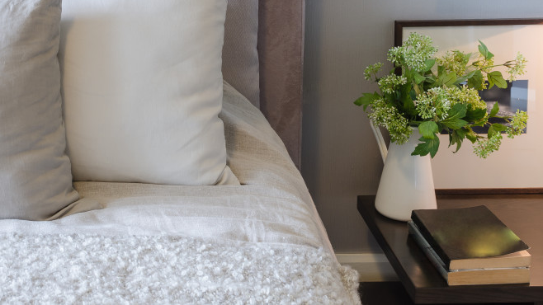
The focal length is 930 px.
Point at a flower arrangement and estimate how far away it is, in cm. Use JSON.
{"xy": [441, 96], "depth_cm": 191.6}
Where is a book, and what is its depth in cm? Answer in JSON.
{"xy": [470, 238], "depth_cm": 182.1}
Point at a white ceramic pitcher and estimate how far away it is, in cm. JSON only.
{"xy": [403, 179], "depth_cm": 201.3}
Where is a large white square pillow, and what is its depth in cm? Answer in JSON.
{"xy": [134, 58], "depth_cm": 165.9}
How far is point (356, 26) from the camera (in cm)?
225.0
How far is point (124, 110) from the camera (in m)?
1.66
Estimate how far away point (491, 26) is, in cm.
222.7
